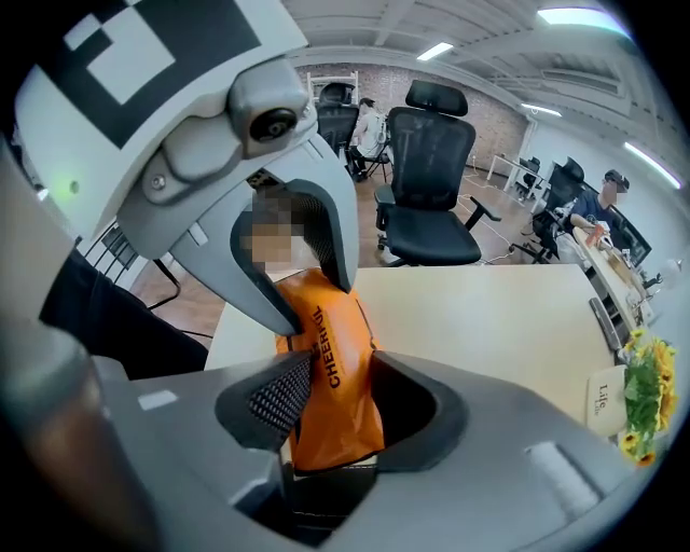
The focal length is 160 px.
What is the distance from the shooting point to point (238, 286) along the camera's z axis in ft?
0.318

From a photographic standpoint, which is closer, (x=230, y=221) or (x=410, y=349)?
(x=230, y=221)

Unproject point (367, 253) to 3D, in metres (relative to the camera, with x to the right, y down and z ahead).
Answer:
(0.217, -0.153, 1.427)

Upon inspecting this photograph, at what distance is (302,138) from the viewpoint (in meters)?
0.088

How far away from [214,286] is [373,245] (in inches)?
57.93

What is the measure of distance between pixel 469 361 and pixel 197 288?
1.855m

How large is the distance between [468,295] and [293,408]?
26.3 centimetres

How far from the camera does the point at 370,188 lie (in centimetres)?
227.0

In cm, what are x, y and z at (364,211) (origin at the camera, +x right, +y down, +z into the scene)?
(26.4, -70.2, 185.0)

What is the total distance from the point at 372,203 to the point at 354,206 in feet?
6.762

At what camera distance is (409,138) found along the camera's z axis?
70.1cm

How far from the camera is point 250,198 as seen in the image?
3.40 inches

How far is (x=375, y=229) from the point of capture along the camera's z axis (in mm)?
1632

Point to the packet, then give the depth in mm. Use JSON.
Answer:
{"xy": [330, 367], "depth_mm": 84}

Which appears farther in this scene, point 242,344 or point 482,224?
point 482,224

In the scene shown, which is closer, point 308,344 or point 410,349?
point 308,344

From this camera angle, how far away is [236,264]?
9.3 centimetres

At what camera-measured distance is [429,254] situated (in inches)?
28.62
